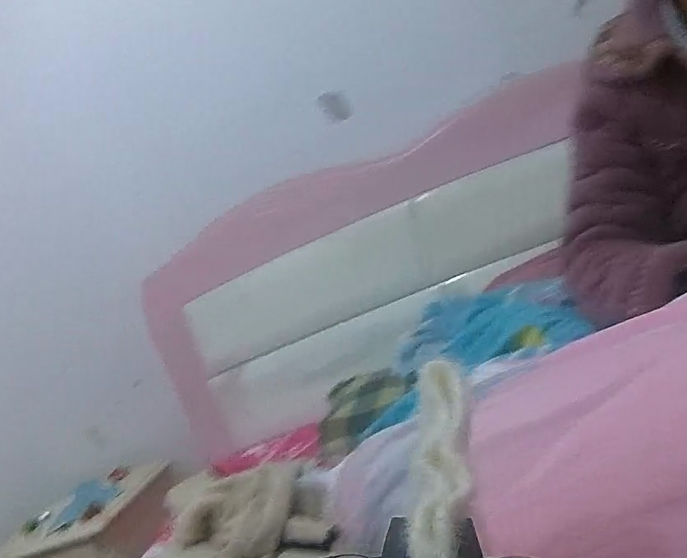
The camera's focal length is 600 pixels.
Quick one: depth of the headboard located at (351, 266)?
1.32 m.

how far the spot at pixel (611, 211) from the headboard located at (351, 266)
0.78 m.

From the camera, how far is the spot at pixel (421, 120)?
1.25 m.

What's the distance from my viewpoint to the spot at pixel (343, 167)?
1.31 m.

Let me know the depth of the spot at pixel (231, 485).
0.75 m.

